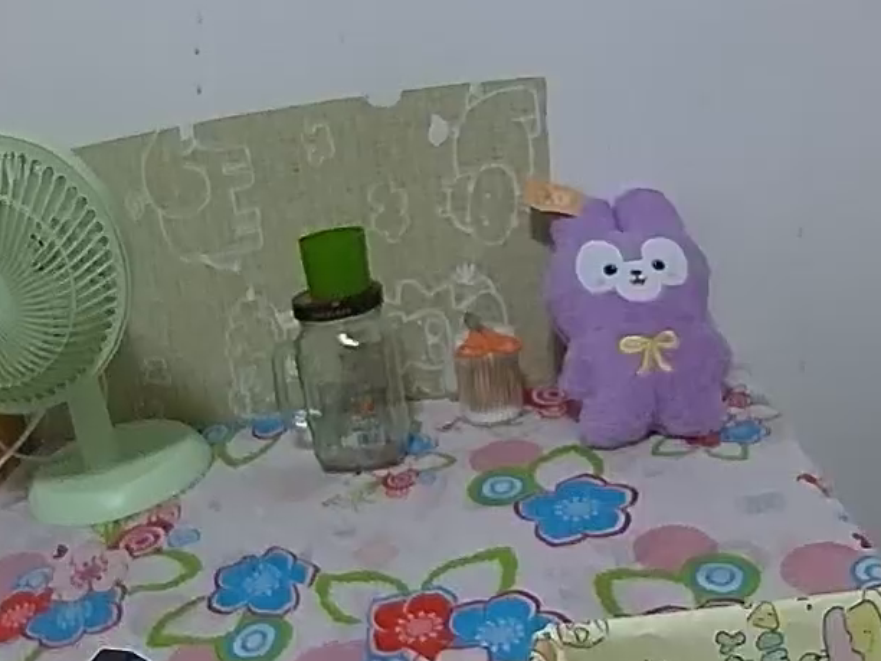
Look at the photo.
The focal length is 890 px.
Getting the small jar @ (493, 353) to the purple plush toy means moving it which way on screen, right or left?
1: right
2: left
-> 1
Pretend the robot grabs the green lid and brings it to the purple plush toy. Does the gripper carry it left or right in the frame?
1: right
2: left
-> 1
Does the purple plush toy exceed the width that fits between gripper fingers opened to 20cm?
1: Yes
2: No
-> 2
